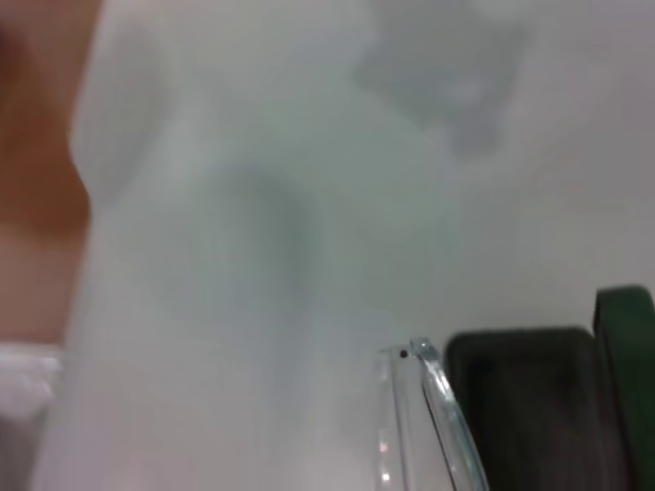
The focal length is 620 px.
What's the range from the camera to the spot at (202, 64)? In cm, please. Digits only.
35.9
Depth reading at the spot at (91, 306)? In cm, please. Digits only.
30.7
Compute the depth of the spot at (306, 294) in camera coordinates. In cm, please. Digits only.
30.5
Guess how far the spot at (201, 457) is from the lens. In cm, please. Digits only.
27.9
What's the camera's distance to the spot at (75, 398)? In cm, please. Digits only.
29.1
